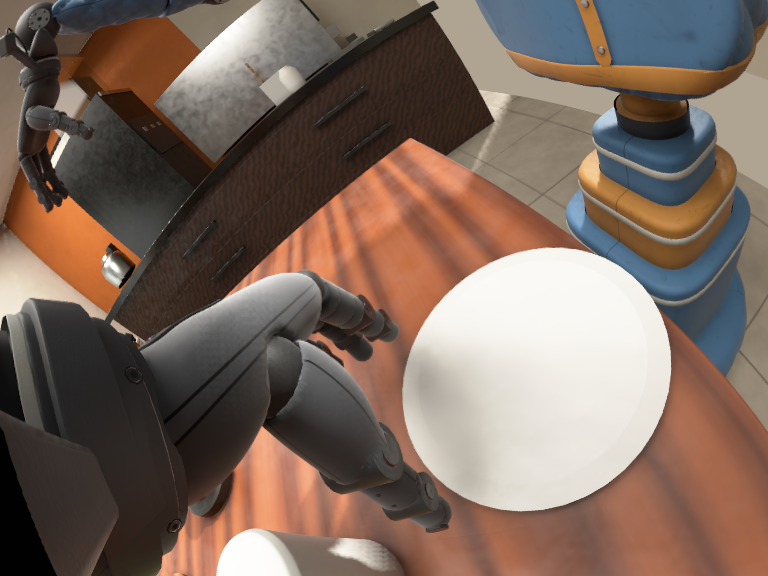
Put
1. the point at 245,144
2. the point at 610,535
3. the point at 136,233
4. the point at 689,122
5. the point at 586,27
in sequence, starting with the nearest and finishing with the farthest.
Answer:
the point at 610,535
the point at 586,27
the point at 689,122
the point at 245,144
the point at 136,233

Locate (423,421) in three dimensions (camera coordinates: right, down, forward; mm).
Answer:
(25, 86, 194)

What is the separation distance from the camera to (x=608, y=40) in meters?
0.186

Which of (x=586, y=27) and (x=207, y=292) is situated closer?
(x=586, y=27)

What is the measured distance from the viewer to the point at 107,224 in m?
1.648

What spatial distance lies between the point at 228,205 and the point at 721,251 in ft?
7.030

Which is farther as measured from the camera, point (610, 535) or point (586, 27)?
point (586, 27)

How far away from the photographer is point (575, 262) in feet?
0.630

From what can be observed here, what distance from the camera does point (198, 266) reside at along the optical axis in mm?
1944

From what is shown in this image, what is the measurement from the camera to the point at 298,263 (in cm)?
47.1

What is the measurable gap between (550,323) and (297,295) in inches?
6.00

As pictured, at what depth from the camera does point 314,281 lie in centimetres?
13.5

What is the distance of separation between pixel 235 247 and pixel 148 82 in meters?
1.657

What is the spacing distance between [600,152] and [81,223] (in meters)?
3.711

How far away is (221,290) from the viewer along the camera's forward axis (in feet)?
6.892

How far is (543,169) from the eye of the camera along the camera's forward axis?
135.5 cm

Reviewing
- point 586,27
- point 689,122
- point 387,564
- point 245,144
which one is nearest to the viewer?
point 387,564

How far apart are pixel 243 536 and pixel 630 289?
0.258 m

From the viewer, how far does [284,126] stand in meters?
1.604

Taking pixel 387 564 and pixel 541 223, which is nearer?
pixel 387 564

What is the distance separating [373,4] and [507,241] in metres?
2.722

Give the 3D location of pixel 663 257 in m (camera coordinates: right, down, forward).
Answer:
(0.429, -0.047, 0.361)

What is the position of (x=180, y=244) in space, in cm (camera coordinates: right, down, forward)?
(-133.8, -28.6, 181.1)
